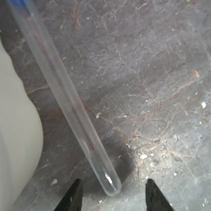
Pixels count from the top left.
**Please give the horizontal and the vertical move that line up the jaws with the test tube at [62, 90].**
Left 37 mm; up 53 mm.

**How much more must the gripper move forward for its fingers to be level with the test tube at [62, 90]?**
Approx. 34 mm.

